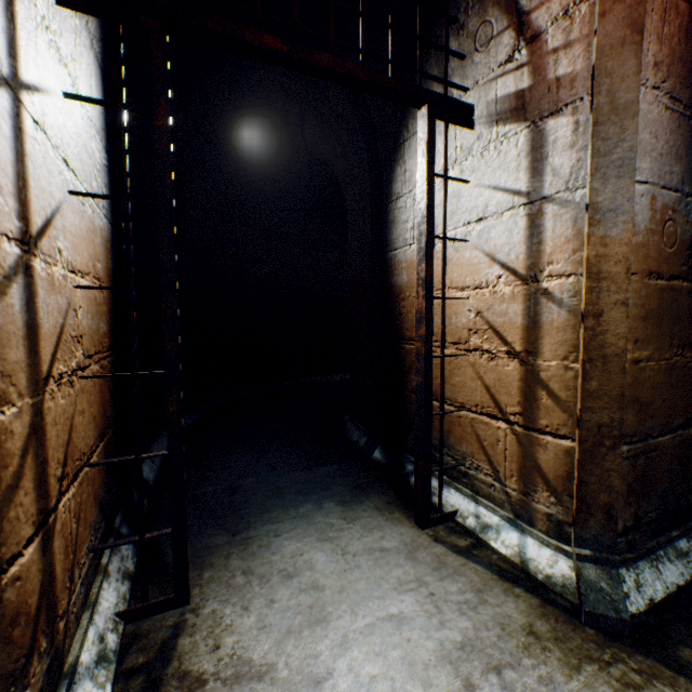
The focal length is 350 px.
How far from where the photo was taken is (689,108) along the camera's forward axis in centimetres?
137

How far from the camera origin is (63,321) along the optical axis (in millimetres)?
1020

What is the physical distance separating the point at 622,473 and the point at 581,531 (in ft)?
0.92

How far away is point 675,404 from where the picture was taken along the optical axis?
1.46m

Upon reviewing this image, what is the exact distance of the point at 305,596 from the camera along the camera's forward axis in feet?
4.54

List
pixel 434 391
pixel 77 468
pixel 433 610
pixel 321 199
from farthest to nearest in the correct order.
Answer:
pixel 321 199, pixel 434 391, pixel 433 610, pixel 77 468

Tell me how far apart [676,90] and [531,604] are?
205 centimetres

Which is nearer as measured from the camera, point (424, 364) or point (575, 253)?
point (575, 253)

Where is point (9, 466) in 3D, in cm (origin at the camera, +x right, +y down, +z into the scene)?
(-67, 24, 69)

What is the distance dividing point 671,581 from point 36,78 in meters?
2.70

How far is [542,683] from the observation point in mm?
1046

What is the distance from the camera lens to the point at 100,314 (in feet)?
4.83

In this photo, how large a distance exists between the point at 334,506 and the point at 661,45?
2.50 meters

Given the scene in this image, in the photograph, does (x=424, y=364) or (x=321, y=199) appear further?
(x=321, y=199)

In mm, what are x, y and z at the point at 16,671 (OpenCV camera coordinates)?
(-667, 660, 701)

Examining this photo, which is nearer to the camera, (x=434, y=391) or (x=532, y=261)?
(x=532, y=261)

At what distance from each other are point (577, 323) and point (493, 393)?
52 cm

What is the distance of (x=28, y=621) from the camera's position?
74 cm

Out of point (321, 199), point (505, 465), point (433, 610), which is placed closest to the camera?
point (433, 610)

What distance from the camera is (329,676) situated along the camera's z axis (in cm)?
107

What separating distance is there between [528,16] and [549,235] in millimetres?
919

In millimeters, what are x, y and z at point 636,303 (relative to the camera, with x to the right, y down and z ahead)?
(1094, -161, 1304)

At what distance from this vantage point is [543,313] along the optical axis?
146cm
